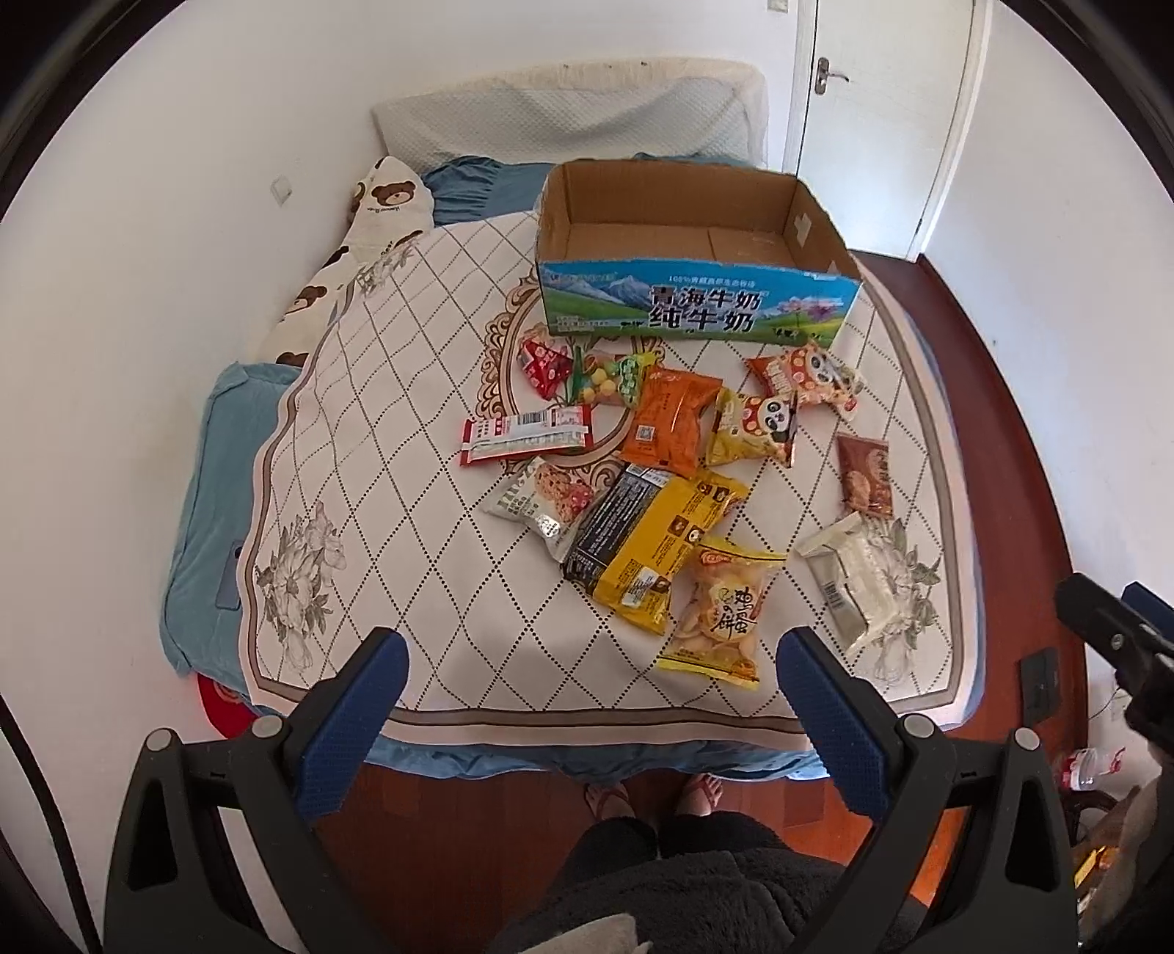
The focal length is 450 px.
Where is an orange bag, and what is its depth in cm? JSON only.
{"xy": [668, 420], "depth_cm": 41.0}
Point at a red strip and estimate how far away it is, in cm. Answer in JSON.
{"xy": [524, 435], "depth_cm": 44.2}
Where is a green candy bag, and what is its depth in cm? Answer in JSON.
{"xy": [613, 379], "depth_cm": 45.0}
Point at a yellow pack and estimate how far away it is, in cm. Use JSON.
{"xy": [657, 547], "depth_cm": 37.5}
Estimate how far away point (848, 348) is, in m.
0.445
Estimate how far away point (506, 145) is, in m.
1.350
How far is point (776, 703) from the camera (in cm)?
34.7
